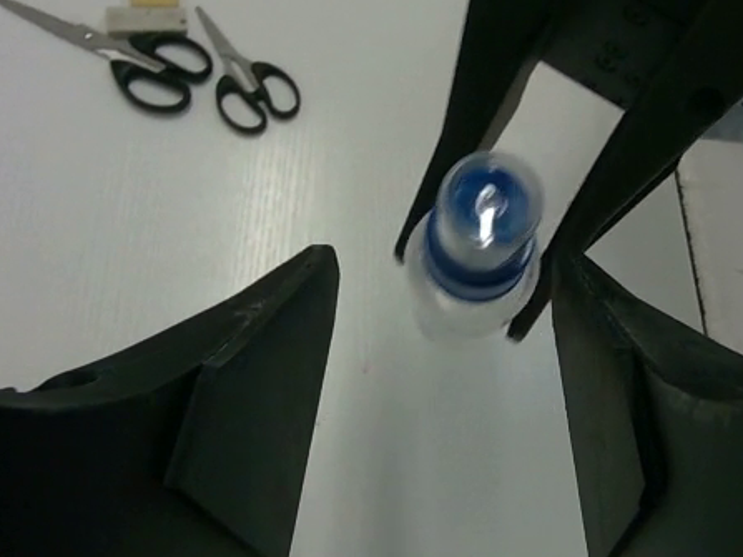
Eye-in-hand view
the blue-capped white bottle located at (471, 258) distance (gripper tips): 0.029 m
